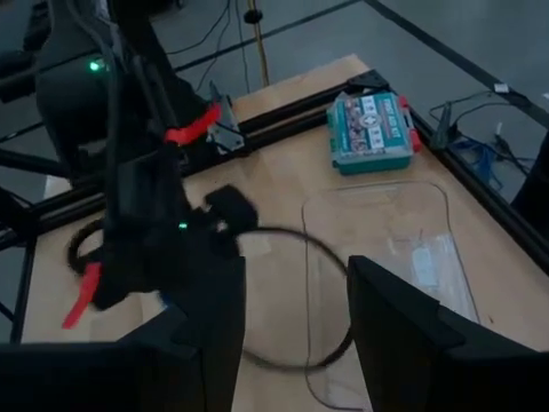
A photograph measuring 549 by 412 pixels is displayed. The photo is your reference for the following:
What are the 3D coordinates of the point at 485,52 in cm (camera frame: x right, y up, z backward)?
(111.8, 81.7, -200.9)

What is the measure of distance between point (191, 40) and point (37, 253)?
98.12 inches

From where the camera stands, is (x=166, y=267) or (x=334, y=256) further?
(x=334, y=256)

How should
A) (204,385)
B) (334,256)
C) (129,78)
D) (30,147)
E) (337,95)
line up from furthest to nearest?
(30,147) → (337,95) → (334,256) → (129,78) → (204,385)

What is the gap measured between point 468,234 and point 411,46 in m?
1.999

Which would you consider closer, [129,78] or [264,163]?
[129,78]

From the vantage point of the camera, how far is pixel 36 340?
552mm

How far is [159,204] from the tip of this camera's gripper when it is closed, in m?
0.150

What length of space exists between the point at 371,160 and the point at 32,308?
23.87 inches

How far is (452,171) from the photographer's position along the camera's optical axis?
58.4 cm

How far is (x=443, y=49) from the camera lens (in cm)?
208.5

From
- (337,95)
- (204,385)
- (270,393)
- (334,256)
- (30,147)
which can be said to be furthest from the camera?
(30,147)

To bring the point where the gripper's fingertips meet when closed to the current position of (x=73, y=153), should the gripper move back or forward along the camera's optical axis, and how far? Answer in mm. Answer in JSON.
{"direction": "forward", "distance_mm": 138}

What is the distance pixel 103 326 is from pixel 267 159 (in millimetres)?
393

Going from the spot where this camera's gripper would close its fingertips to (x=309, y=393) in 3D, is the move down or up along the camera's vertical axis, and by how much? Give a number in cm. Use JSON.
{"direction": "down", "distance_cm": 19.9}

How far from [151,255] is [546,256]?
0.468 meters

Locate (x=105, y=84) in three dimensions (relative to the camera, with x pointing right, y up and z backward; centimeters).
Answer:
(-10.9, 7.9, -23.4)

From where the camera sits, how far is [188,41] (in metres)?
2.764

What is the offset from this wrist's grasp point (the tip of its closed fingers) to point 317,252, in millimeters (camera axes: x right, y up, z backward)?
(57, -49, -438)

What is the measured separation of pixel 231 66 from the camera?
2.403 metres

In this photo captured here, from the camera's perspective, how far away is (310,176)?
0.644m

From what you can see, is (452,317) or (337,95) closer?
(452,317)

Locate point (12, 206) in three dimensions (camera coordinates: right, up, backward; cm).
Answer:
(-47.8, -0.1, -64.5)

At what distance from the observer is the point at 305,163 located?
66.6 centimetres

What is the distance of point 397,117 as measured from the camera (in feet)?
2.025

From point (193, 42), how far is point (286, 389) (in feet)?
9.108

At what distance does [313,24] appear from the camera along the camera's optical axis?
2591 millimetres
